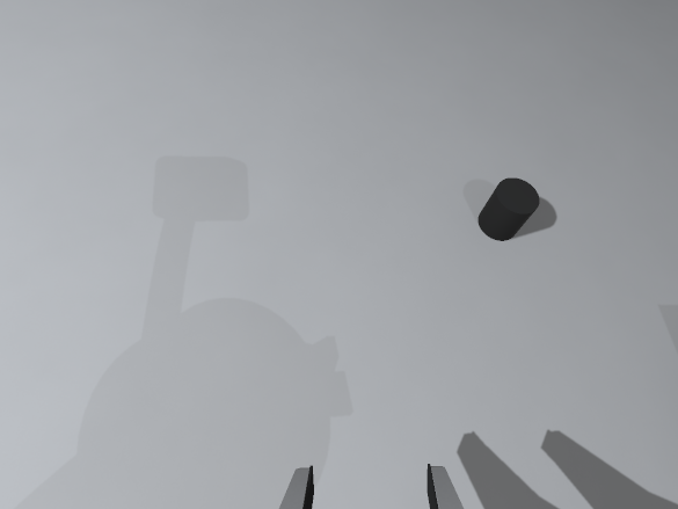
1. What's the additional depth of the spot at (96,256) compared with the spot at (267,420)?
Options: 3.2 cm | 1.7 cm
3.2 cm
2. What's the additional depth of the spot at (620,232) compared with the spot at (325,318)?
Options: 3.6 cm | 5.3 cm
3.6 cm
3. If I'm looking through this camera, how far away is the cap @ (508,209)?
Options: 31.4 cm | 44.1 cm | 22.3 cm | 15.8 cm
22.3 cm
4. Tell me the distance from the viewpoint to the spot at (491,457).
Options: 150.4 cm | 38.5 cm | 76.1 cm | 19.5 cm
19.5 cm
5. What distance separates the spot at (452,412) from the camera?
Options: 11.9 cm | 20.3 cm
20.3 cm
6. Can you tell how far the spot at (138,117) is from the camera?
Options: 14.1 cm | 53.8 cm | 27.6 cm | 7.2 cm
27.6 cm
